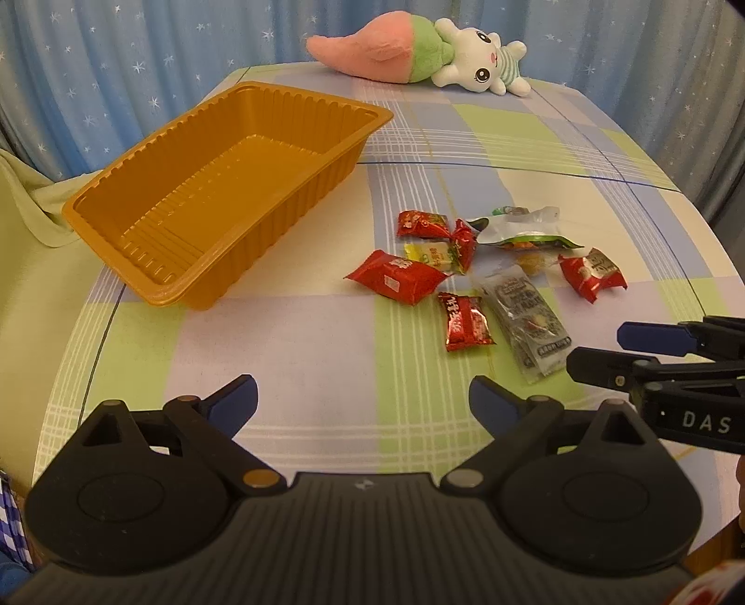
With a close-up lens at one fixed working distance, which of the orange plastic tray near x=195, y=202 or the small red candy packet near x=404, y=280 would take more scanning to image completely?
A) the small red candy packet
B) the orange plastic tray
B)
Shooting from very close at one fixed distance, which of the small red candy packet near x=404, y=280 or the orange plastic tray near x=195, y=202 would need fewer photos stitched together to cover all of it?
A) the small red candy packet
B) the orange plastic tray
A)
